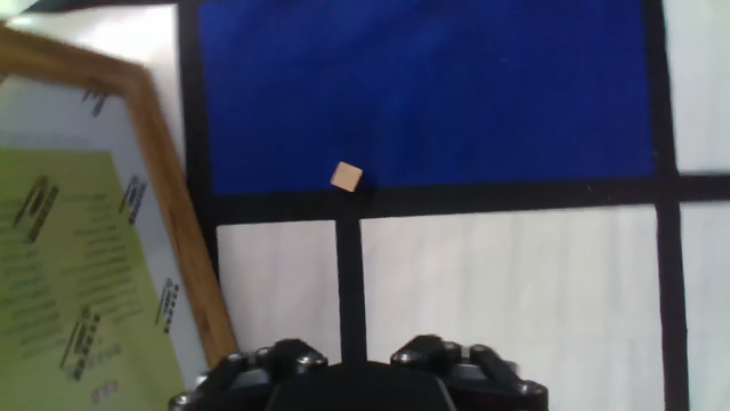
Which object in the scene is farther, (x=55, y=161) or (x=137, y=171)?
(x=137, y=171)

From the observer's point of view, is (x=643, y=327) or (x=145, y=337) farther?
(x=643, y=327)

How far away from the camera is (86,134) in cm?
34.5

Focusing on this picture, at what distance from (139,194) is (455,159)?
247 millimetres

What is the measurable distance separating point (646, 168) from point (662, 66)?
0.086 m

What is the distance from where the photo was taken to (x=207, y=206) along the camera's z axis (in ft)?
1.395

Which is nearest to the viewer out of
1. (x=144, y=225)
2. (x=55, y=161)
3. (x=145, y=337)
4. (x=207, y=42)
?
(x=55, y=161)

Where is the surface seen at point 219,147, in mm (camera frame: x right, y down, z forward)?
(-123, -44, 426)

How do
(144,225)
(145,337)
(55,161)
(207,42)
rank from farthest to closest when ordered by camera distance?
(207,42), (144,225), (145,337), (55,161)

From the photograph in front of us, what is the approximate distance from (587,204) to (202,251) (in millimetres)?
318

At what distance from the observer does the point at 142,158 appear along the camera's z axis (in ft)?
1.288

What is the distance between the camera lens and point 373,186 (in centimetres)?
42.8

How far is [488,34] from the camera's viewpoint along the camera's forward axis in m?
0.431

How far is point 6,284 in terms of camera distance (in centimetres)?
25.6

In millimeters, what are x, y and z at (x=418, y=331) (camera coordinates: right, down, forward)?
(41, 108, 426)

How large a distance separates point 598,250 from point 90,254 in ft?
1.238

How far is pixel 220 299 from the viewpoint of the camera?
416 mm

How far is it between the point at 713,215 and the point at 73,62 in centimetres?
50.2

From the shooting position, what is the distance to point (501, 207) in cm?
42.9

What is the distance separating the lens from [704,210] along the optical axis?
430 millimetres

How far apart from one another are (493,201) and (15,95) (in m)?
0.340

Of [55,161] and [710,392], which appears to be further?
[710,392]

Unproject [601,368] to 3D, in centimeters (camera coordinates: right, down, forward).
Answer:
(19.2, 13.8, 42.8)
